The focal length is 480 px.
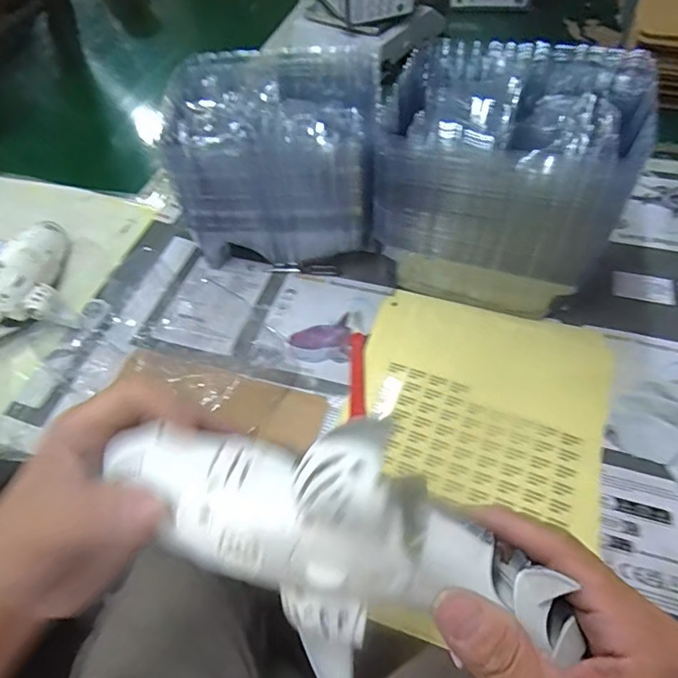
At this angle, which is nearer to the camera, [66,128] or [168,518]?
[168,518]

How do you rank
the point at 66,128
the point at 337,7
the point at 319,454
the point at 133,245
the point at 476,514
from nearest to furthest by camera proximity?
the point at 319,454 → the point at 476,514 → the point at 133,245 → the point at 337,7 → the point at 66,128

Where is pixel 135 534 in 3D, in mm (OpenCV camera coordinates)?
(-87, 84, 205)

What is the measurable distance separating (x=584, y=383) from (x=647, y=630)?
0.919 feet

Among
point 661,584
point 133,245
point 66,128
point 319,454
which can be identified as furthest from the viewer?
point 66,128

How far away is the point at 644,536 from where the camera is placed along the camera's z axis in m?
0.36

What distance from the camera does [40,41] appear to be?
1.05 meters

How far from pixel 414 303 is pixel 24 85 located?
3.614 ft

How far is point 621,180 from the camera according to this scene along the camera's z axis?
0.36m

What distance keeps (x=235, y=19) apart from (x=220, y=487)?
1.06 meters

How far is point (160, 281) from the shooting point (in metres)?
0.54

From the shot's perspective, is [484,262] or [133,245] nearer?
[484,262]

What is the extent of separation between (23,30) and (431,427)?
4.128ft

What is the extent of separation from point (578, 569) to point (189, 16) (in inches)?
46.13

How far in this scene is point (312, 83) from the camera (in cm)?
52.6

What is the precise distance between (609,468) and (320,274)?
0.33 metres

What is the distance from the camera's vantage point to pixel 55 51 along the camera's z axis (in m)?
1.11

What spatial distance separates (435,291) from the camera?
502mm

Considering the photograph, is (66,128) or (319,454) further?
(66,128)

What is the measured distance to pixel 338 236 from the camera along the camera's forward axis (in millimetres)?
499

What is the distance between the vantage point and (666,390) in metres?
0.42

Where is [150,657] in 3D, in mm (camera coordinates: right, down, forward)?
(-193, 328, 494)

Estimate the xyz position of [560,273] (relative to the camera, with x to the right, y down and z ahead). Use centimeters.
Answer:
(19.6, -5.8, 42.5)
